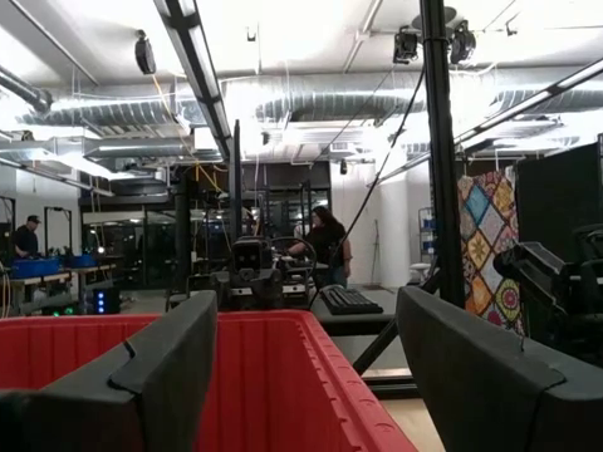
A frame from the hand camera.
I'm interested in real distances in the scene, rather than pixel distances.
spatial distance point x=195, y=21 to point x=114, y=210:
4.7 m
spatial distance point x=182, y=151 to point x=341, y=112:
2.3 m
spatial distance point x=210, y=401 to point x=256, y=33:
3.7 m
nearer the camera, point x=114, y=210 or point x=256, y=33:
point x=256, y=33
